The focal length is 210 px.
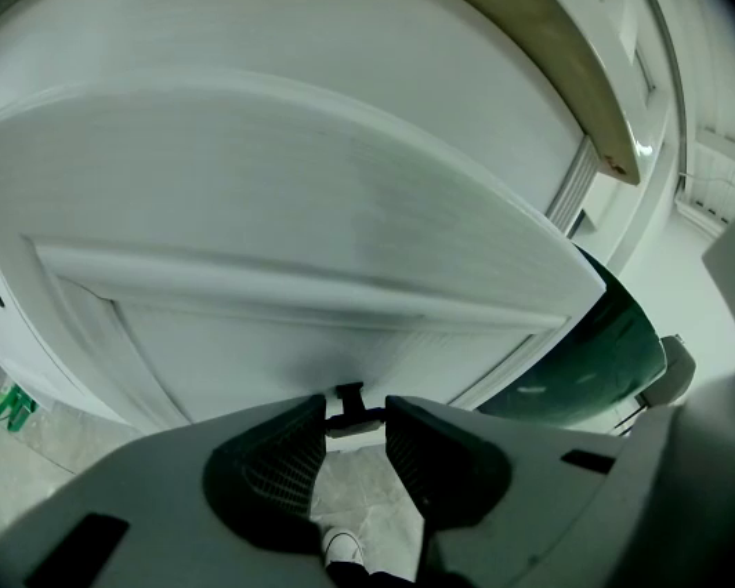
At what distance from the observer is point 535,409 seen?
1.974 feet

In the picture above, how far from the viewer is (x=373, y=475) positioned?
50.2 cm

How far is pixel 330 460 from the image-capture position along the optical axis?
498mm

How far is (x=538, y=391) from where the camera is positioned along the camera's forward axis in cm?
60.7

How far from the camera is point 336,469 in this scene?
1.589 ft

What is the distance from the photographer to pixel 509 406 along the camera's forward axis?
679 millimetres
